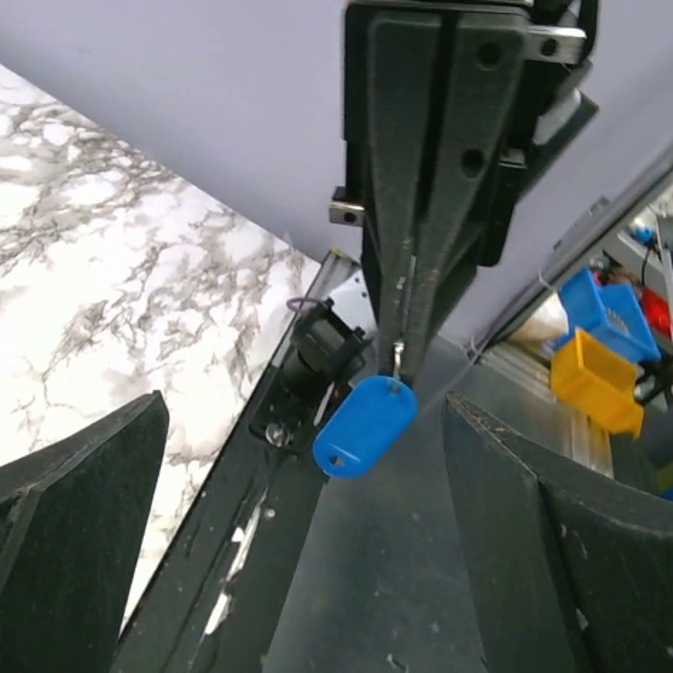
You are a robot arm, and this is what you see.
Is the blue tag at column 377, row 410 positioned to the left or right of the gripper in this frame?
right

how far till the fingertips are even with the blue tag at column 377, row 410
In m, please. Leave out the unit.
0.02

